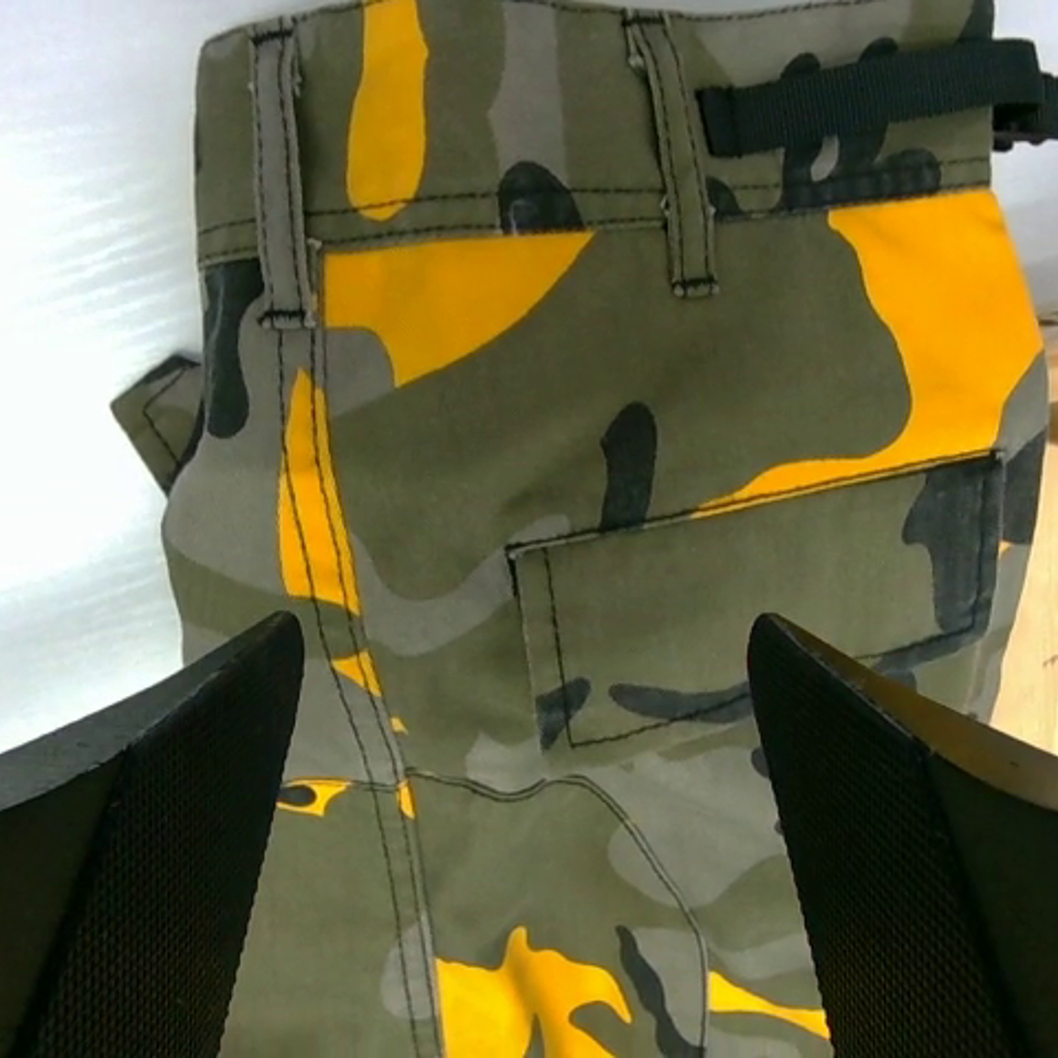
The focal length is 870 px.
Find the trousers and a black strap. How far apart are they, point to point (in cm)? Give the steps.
Trousers: at (673, 441), depth ≈ 19.1 cm
Black strap: at (893, 98), depth ≈ 19.1 cm
Gap across the image ≈ 9.2 cm
Depth gap = 19.1 - 19.1 = 0.0 cm
Distance = √(gap across the image² + depth gap²) = √(9.2² + 0.0²) = 9.2 cm
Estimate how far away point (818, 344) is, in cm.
19.6
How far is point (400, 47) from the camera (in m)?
0.164
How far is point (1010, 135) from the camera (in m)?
0.210
